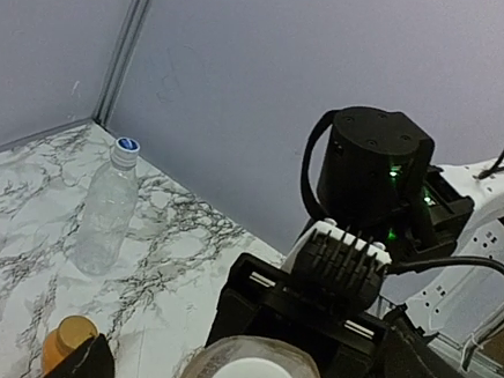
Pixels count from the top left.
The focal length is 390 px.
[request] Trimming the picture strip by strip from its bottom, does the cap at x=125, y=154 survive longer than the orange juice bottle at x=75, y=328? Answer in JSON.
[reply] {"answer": "yes"}
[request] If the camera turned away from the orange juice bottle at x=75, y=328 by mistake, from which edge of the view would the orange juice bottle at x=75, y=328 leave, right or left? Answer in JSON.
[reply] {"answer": "left"}
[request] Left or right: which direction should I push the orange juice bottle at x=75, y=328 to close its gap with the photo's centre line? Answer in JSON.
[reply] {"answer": "right"}
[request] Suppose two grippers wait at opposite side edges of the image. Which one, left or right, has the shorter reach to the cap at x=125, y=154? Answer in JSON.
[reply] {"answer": "left"}
